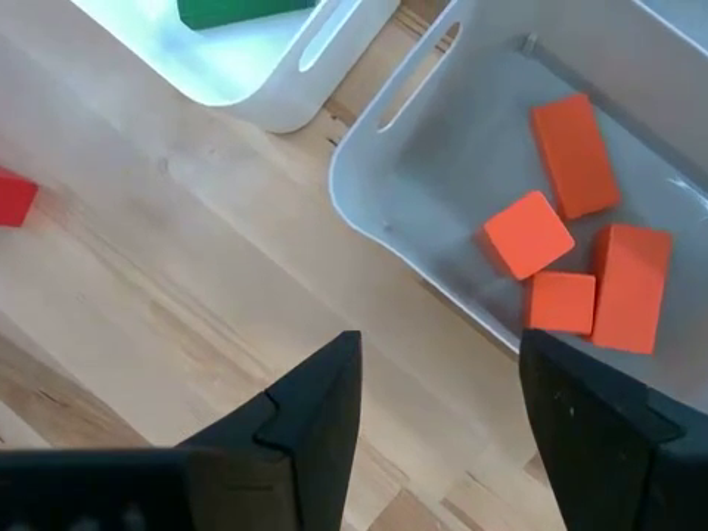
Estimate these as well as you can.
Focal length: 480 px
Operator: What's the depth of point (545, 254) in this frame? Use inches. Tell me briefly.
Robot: Somewhere near 7.8 in.
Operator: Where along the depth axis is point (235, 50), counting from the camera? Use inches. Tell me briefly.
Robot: I'd say 11.4 in.
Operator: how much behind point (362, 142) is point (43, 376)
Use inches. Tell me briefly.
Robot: 4.1 in.
